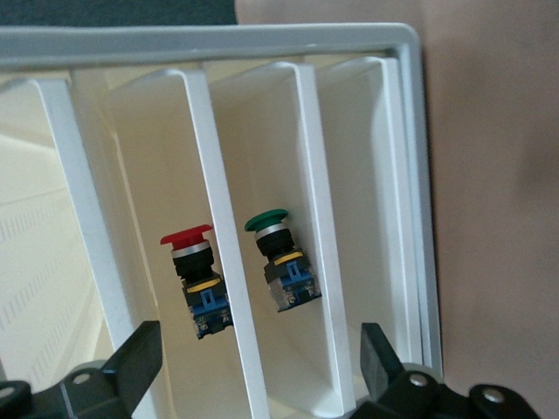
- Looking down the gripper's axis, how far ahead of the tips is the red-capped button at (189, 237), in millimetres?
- 94 millimetres
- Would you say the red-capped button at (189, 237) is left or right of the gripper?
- Left
